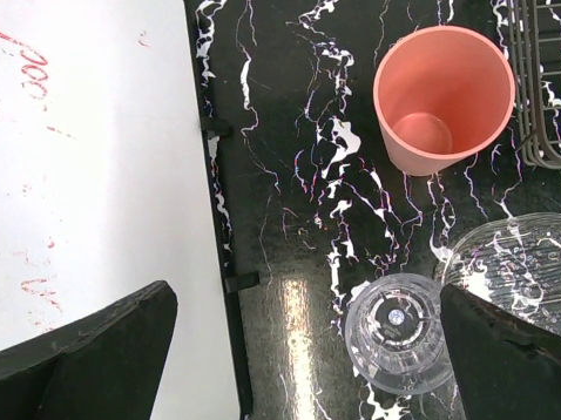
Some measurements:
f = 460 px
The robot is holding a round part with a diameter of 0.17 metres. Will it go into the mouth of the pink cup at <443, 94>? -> No.
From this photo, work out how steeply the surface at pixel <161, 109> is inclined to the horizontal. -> 58 degrees.
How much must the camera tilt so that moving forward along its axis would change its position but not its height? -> 77 degrees.
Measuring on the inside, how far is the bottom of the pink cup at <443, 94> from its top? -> 0.13 metres.
